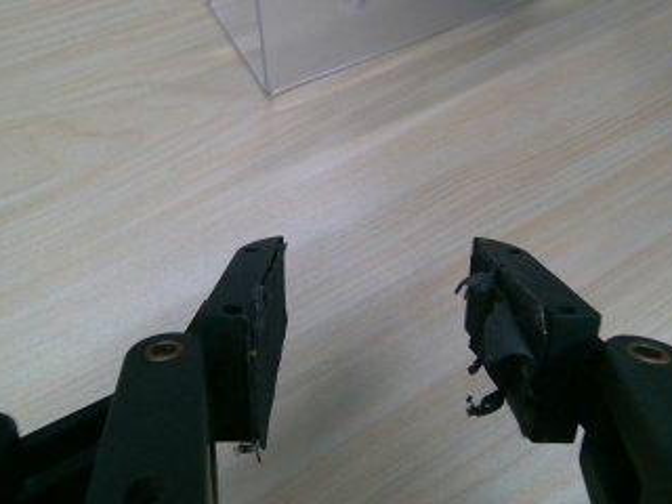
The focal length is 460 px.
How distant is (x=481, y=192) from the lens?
163 mm

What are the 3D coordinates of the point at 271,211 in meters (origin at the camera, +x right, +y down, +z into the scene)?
(-0.022, -0.014, 0.156)

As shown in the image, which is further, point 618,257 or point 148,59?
point 148,59

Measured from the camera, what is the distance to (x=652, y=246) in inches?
6.15

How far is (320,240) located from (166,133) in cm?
7.1

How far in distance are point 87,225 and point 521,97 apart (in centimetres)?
16.9

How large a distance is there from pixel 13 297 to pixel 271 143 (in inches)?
3.81

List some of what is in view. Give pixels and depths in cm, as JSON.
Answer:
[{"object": "rack", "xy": [316, 40], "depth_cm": 17.5}]

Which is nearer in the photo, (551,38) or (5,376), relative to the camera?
(5,376)

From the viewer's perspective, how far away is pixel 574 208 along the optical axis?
16.2cm

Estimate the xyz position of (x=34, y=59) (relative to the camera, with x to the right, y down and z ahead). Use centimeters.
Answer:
(-11.9, -7.6, 18.0)

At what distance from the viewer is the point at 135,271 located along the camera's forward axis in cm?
14.5

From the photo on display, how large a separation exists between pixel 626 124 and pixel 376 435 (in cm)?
15.5

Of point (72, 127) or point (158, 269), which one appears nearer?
point (158, 269)

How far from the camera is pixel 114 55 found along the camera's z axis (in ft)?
0.601

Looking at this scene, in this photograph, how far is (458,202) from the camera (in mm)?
161

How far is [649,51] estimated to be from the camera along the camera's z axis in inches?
7.78

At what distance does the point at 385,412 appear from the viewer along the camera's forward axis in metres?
0.130
